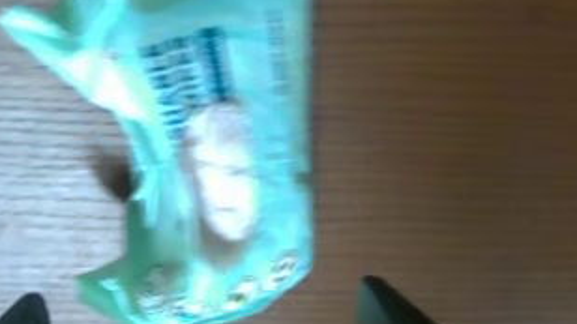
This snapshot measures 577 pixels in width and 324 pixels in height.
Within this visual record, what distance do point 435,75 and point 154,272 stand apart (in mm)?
102

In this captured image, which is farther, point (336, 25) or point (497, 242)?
point (497, 242)

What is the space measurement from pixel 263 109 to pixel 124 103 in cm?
3.2

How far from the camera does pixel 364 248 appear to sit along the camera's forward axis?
0.729 feet

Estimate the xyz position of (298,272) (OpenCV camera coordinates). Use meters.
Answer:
(0.002, 0.030, 0.174)

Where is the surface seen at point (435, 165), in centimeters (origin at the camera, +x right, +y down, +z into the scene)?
(4.7, 0.1, 21.1)

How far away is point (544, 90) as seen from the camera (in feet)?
0.673

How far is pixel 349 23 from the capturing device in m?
0.176

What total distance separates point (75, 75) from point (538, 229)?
0.177 m

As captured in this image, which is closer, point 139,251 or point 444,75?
point 139,251

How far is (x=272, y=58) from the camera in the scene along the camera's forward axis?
0.140 metres

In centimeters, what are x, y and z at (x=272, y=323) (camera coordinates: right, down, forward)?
(-0.7, 5.9, 23.1)

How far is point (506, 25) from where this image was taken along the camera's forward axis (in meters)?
0.189

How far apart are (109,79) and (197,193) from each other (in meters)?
0.035

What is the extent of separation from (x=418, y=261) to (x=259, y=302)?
0.081 m

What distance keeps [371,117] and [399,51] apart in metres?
0.022

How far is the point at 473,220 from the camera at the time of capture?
22.7 cm

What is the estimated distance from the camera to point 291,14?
14.2 centimetres

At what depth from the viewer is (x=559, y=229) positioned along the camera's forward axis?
0.784ft

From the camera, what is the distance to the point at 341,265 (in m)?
0.224

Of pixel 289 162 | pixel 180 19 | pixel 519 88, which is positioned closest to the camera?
pixel 180 19

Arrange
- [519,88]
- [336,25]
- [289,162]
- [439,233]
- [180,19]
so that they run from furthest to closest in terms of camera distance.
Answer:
[439,233] > [519,88] > [336,25] > [289,162] > [180,19]

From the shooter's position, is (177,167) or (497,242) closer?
(177,167)
